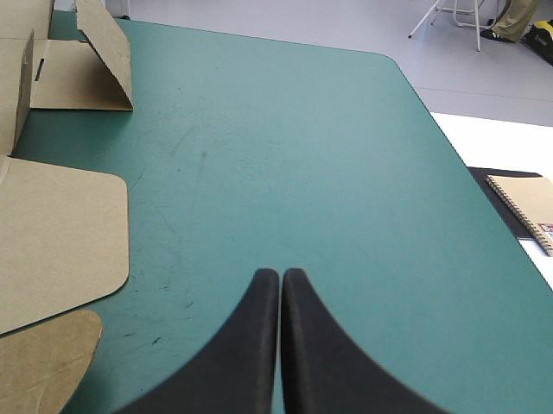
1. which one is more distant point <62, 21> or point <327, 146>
Point <62, 21>
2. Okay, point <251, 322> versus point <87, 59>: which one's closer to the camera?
Point <251, 322>
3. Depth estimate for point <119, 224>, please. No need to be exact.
Approx. 0.35 m
